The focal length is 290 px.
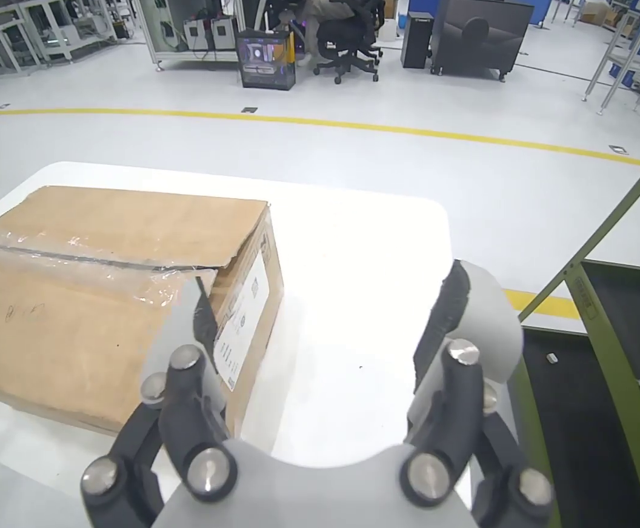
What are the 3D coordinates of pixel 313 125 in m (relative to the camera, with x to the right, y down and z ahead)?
(-0.070, -1.040, 2.229)

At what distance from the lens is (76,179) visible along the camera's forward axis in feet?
2.230

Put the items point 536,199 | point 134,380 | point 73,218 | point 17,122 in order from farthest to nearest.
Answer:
point 17,122 → point 536,199 → point 73,218 → point 134,380

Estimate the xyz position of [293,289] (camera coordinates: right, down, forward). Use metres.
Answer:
(-0.046, 0.042, 0.456)

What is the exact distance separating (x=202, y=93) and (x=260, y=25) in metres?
0.826

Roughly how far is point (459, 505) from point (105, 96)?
12.360ft

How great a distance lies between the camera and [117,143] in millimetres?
2089

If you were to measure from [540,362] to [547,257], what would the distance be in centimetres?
67.9

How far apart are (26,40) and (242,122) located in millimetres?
3775

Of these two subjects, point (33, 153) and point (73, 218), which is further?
point (33, 153)

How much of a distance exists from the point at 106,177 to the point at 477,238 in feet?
4.795

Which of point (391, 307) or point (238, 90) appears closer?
point (391, 307)

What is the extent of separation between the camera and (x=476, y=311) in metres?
0.085

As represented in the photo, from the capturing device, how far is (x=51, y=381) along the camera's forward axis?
197mm

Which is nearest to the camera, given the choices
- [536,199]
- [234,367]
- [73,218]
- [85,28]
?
[234,367]

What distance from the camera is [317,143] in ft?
6.667

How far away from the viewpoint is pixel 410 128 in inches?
86.47

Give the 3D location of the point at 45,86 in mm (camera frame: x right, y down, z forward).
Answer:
(-3008, -1955, 3071)

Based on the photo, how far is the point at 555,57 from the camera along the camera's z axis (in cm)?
356.0

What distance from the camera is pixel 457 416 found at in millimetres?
68

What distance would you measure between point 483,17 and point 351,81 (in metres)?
1.332

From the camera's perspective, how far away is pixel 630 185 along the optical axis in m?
1.723

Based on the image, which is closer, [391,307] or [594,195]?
[391,307]
